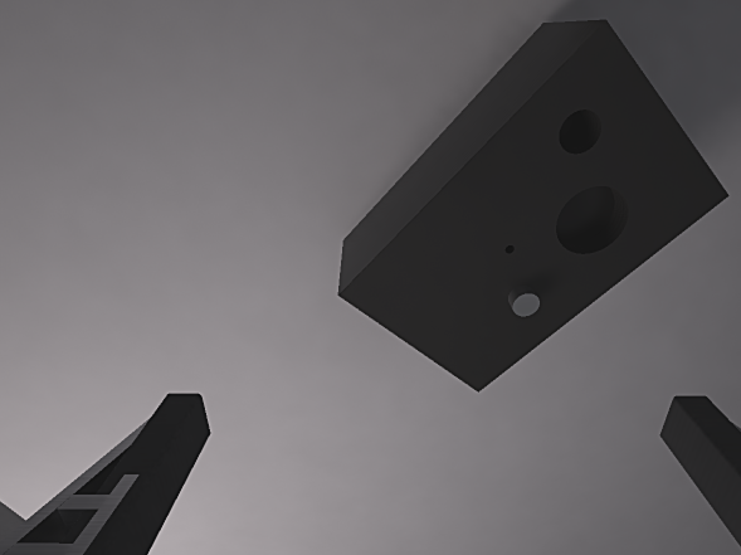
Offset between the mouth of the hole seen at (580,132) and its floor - 1.8 cm
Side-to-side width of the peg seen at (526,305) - 1.4 cm
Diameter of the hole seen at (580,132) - 1.9 cm
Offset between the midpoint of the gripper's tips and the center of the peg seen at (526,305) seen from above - 7.7 cm
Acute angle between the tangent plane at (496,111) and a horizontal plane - 90 degrees
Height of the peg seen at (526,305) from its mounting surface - 0.8 cm
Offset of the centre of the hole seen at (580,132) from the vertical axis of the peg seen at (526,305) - 8.5 cm
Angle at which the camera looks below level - 60 degrees
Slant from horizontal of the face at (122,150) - 0 degrees
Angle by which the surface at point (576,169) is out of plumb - 90 degrees
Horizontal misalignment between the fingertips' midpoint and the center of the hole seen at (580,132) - 8.8 cm
